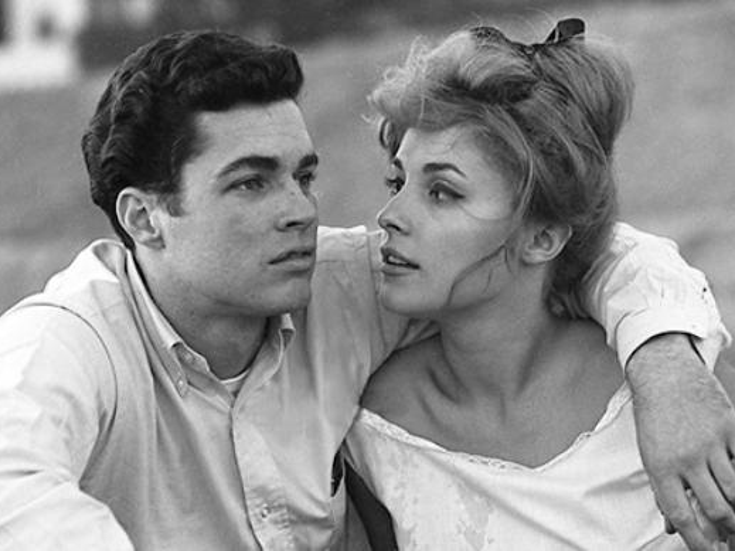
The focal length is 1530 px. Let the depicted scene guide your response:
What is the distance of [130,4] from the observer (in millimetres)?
7047

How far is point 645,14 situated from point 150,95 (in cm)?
481

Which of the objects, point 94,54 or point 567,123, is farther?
point 94,54

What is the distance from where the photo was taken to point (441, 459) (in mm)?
2289

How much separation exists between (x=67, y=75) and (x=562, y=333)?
5.32 m

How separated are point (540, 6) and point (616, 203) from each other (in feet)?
16.2

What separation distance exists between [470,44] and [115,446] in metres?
0.79

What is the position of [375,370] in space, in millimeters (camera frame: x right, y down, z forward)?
(13, 150, 2416)

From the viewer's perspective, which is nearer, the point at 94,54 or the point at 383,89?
the point at 383,89

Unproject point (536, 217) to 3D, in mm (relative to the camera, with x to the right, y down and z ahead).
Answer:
(251, -87, 2271)

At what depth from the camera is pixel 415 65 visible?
2.31 meters

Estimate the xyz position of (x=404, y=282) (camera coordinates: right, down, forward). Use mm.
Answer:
(53, 10, 2212)

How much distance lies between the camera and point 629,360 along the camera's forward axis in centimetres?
213

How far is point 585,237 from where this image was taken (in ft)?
7.63

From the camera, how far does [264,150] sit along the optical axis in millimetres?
2183

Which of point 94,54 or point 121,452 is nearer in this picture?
point 121,452

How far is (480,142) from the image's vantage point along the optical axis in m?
2.20

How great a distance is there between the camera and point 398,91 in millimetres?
2294

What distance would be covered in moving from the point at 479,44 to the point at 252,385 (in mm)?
607

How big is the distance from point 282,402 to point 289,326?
0.38ft

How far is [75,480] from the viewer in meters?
1.81
